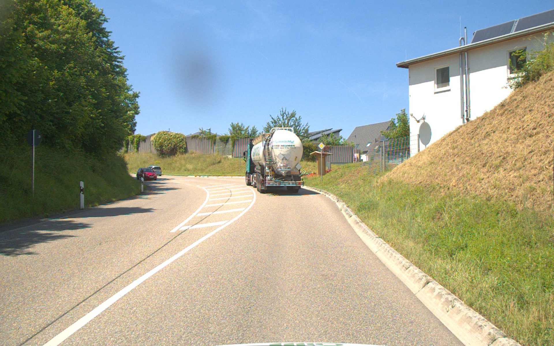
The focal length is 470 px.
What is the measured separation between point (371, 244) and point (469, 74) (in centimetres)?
1622

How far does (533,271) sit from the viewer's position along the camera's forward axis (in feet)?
18.7

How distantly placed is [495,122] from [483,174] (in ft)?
9.85

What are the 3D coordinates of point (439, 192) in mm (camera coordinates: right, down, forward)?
(3953, 537, 11637)

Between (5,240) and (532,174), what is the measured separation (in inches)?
428

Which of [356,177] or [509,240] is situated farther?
[356,177]

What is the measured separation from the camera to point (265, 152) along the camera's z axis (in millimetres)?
27208

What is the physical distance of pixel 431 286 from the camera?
5961 millimetres

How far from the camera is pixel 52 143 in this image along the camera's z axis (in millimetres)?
24243

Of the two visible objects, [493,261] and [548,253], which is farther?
[493,261]

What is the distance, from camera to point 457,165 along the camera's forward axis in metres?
12.4

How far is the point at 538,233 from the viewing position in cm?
640

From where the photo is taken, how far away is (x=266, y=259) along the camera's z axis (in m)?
8.31

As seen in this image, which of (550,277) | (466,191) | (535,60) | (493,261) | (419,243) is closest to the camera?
(550,277)

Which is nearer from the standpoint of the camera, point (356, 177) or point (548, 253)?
point (548, 253)

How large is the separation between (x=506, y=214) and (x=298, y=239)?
15.0 ft

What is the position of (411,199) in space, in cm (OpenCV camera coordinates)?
(364, 78, 1304)

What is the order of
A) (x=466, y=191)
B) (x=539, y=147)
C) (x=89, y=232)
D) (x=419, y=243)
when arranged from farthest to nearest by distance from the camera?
1. (x=89, y=232)
2. (x=466, y=191)
3. (x=539, y=147)
4. (x=419, y=243)

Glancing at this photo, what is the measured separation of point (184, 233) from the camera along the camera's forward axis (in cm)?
1161

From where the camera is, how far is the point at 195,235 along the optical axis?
11173mm

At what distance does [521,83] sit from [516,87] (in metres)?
0.26

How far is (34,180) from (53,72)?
10.6 meters

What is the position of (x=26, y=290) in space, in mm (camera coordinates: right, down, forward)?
(-3259, 1463, 5943)
